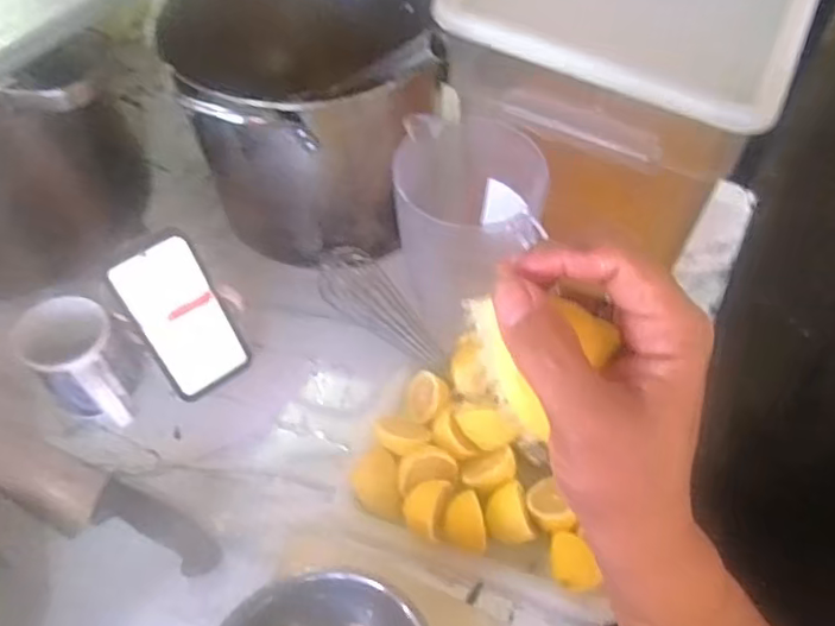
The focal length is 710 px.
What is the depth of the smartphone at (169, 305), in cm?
66.1
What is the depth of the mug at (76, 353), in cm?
65.1
